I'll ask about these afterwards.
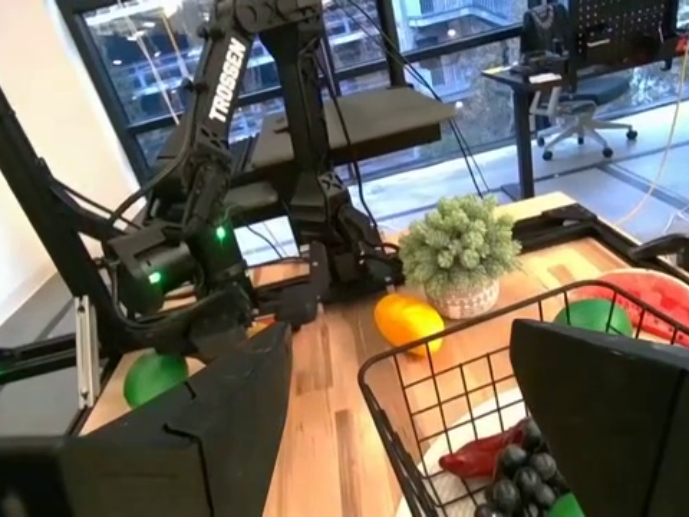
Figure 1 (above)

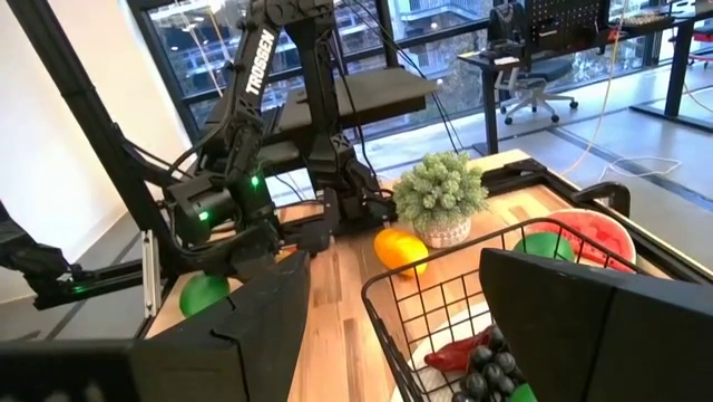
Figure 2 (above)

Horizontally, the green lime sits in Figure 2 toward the right.
